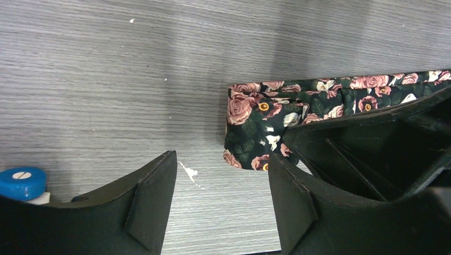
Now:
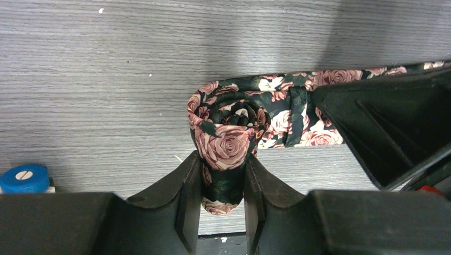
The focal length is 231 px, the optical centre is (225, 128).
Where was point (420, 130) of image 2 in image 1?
moved
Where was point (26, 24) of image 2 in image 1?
[63, 26]
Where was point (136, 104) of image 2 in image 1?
[149, 107]
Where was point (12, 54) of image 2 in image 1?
[43, 51]
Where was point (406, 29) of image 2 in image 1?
[367, 55]
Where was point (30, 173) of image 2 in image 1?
[28, 174]
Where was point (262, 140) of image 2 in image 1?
hidden
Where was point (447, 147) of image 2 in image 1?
moved
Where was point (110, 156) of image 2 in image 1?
[114, 161]
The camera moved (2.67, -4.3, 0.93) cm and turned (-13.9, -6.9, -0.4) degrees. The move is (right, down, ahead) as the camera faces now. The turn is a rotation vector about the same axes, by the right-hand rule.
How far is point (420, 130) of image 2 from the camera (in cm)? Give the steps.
Same point in image 1: it moved, so can't triangulate
Depth ≈ 11.4 cm
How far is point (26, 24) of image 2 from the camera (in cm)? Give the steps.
Same point in image 1: (63, 26)
Lens distortion: small
With the camera's turn undone = (63, 26) rotated by (13.9, 6.9, 0.4) degrees = (83, -40)
Shift in y = -40 - 24 = -64 px
Pixels from centre = -40 - 128 = -168 px
Depth = (focal length × move down - pixels from centre × move ahead) / shift = (231 × (-4.3) - (-168) × 0.93) / (-64) = (-993.3 - (-156.24)) / (-64) = -837.06 / (-64) = 13.1 cm
